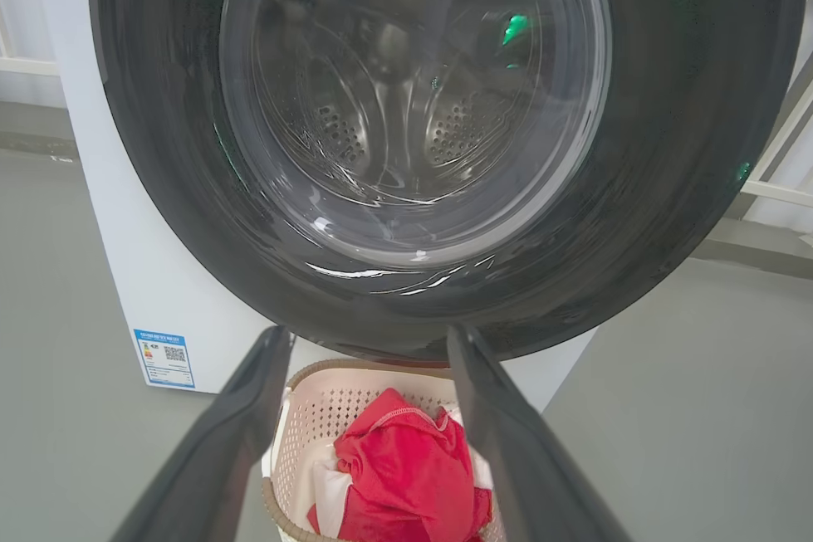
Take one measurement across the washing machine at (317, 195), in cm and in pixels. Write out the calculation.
True size ≈ 57.0 cm
Edges: (90, 195), (735, 195)
Size in pixels = 735 - 90 = 645 px
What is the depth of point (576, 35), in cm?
32.6
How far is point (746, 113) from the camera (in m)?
0.252
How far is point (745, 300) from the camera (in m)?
1.044
